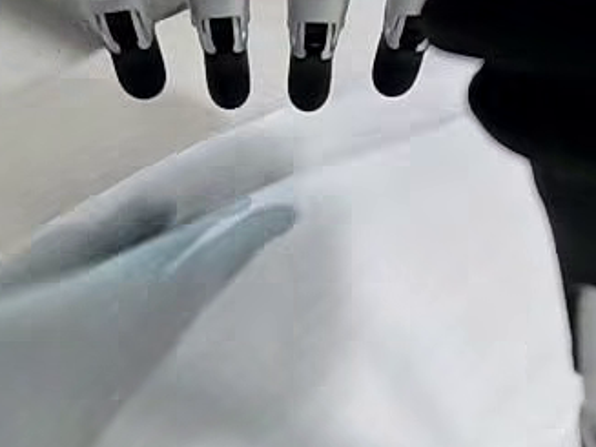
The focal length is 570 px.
Input: What's the distance to point x=57, y=382 from the camera position (centimetres)? Tell me briefly.
Output: 17.4 centimeters, roughly.
Input: Find the distance between point x=57, y=382 and point x=239, y=256. [centimetres] Tell me briefly.
Output: Straight line: 6.8 centimeters.
Input: What's the straight distance from point x=292, y=387 over to point x=370, y=436 (centimetres)? Tell me briefly.
Output: Around 3.4 centimeters, point to point.
Input: How far off is point x=66, y=396 from whoever took this picture (centimetres)? Tell me briefly.
Output: Estimated at 17.4 centimeters.
Input: Q: distance between point x=587, y=418 and point x=71, y=342 (centimetres)? Tell me briefly.
Output: It comes to 14.5 centimeters.
Input: does the camera sit more than 32 centimeters from point x=370, y=436
Yes or no?
Output: no
